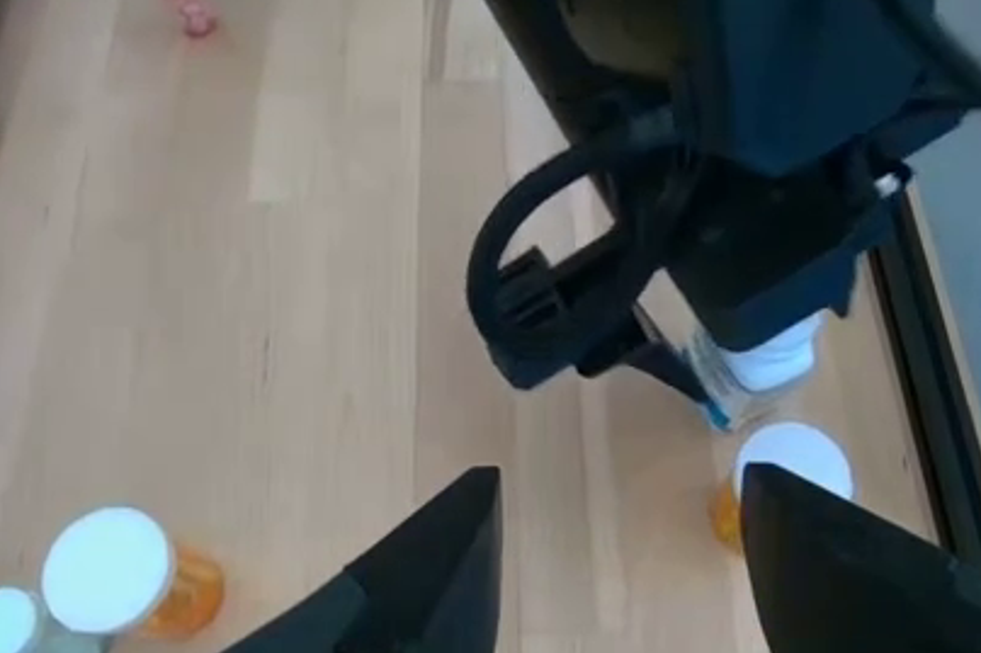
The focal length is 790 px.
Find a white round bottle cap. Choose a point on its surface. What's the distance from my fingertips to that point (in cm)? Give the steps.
Where the fingertips would meet: pixel (629, 505), depth ≈ 10.9 cm
White round bottle cap: pixel (110, 561), depth ≈ 28.6 cm
Ahead = object depth − fingertip depth = 28.6 − 10.9 = 17.7 cm
Right of the fingertips ≈ -17.3 cm
Down from the fingertips ≈ 5.2 cm
Total distance = √(ahead² + right² + down²) = √(17.7² + (-17.3)² + 5.2²) = 25.3 cm
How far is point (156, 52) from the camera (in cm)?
47.4
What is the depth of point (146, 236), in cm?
42.1
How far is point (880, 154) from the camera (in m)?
0.242
